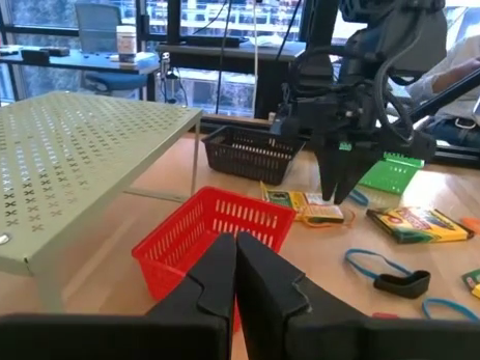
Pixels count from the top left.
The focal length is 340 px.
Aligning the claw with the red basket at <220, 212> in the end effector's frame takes 12 millimetres to the right and 108 millimetres down.
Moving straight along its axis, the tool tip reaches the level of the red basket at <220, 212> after 275 millimetres.
